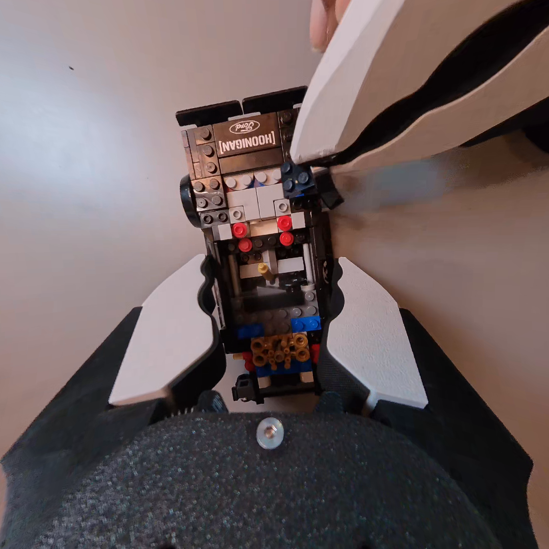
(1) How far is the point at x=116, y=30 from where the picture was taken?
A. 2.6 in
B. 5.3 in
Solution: B.
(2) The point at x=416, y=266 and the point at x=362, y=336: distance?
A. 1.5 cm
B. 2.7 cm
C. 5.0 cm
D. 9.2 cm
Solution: D.
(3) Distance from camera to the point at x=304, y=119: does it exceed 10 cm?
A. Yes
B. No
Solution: B.
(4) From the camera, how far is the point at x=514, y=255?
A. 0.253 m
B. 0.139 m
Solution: B.
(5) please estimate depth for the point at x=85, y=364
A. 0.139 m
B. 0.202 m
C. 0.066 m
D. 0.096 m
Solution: C.
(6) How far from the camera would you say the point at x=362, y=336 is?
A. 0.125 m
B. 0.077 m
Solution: B.
